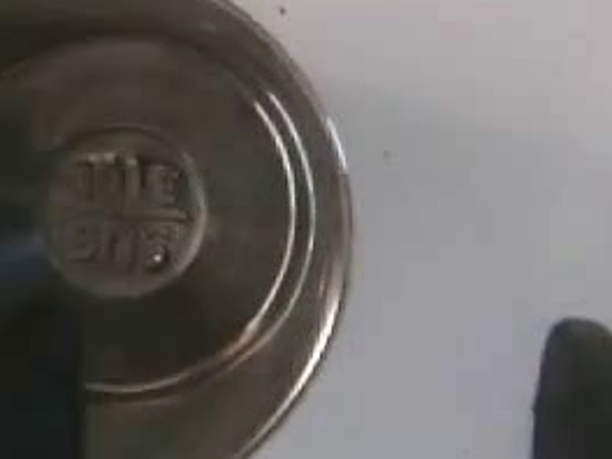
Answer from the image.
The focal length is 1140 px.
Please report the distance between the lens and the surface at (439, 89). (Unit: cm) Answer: Maybe 24.8cm.
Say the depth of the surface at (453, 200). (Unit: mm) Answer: About 247mm.
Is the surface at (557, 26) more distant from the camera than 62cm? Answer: nope
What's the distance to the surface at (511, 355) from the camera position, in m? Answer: Roughly 0.246m from the viewpoint.
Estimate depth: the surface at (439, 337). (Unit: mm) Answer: Its depth is about 245mm.
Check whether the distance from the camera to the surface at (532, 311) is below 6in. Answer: nope
